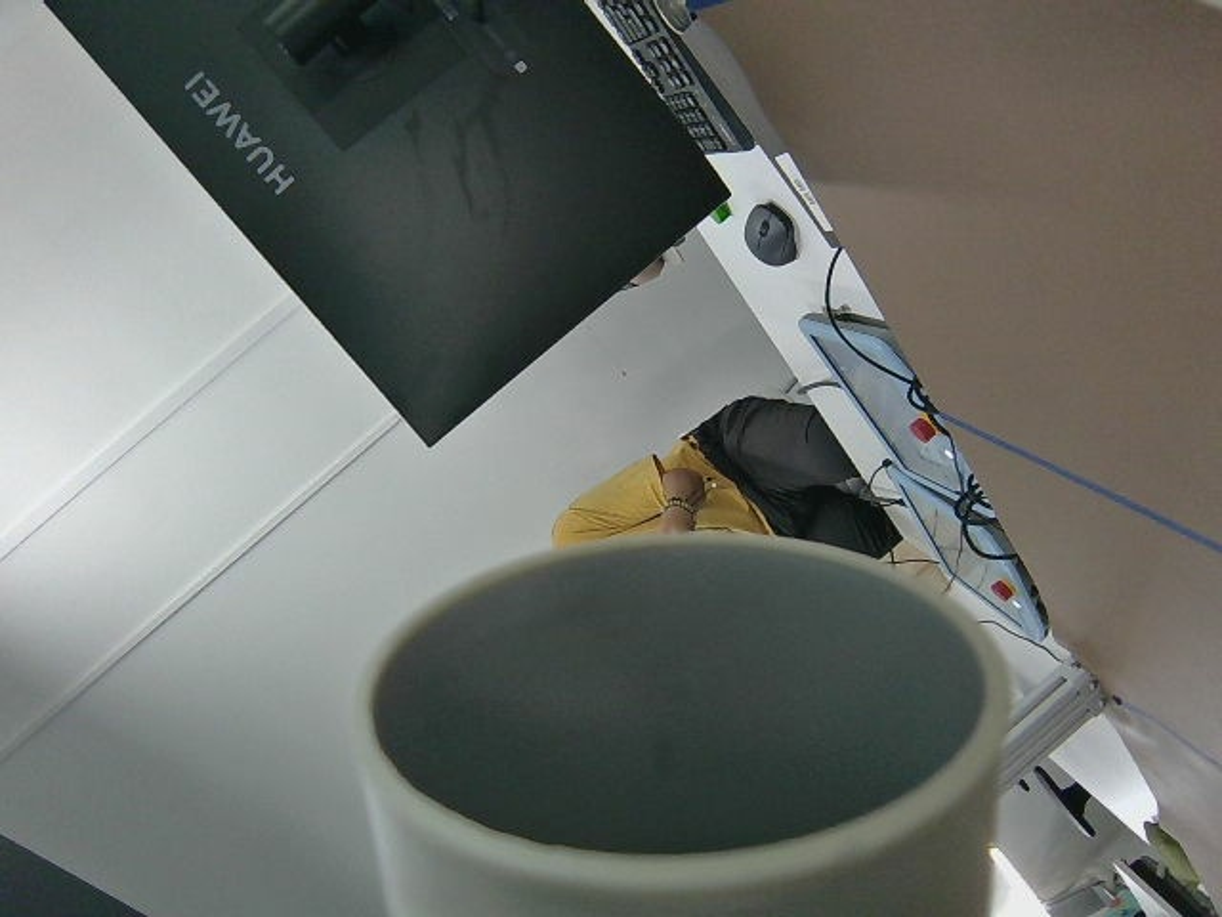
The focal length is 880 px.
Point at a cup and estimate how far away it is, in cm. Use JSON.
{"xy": [652, 725], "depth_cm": 15.4}
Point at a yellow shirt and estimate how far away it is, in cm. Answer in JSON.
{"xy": [625, 505], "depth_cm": 215.0}
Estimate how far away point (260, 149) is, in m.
0.662
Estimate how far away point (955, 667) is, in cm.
13.5
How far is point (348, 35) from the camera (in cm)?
65.9
